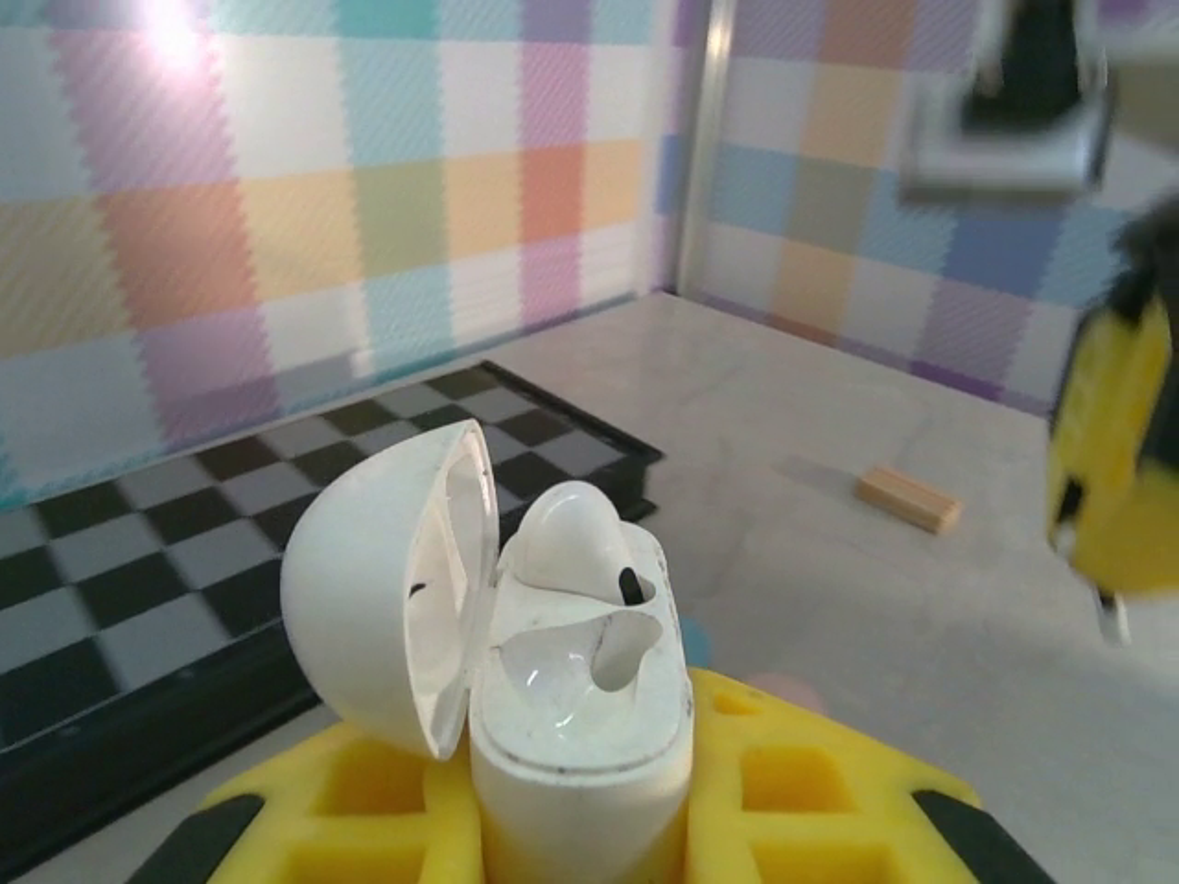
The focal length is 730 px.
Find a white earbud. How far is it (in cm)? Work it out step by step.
Pixel: (571, 547)
Edge pixels: (520, 526), (628, 549)
Span in the image = √((628 - 520)² + (549 - 526)²) = 110 px
Physical span ≈ 1.3 cm
Depth = focal length · physical span / span in the image = 730 · 1.3 / 110 = 8.6 cm
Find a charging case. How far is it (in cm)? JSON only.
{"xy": [579, 756], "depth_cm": 5.7}
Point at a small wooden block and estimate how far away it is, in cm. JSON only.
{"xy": [881, 487], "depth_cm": 47.8}
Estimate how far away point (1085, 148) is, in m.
0.152
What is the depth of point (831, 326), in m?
0.802
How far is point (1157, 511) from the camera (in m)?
0.145
